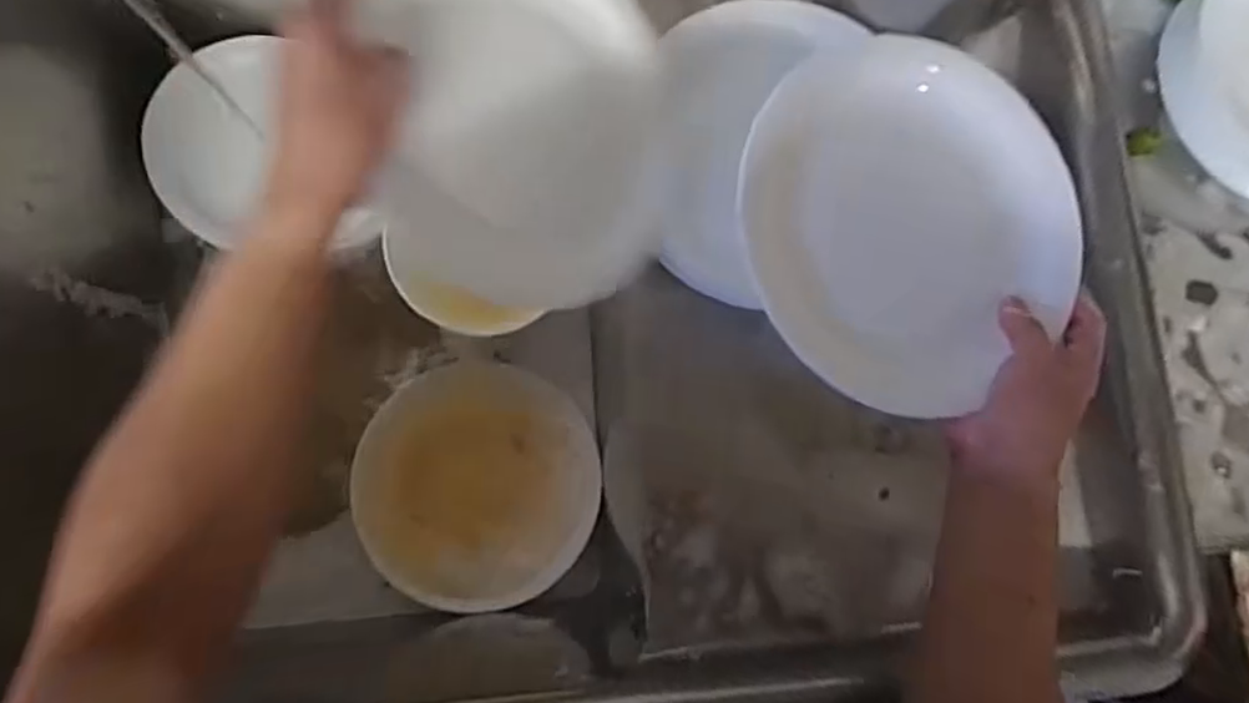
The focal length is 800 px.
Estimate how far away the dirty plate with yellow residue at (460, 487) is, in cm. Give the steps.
Endpoints: (475, 360), (475, 614)
True size: about 26.3 cm
Apparent size = 614 - 360 = 254 px
Distance = focal length * true size / apparent size = 800 * 26.3 / 254 = 82.8 cm
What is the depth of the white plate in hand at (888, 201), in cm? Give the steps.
Endpoints: (909, 36), (909, 418)
True size: about 23.1 cm
Apparent size = 418 - 36 = 382 px
Distance = focal length * true size / apparent size = 800 * 23.1 / 382 = 48.4 cm
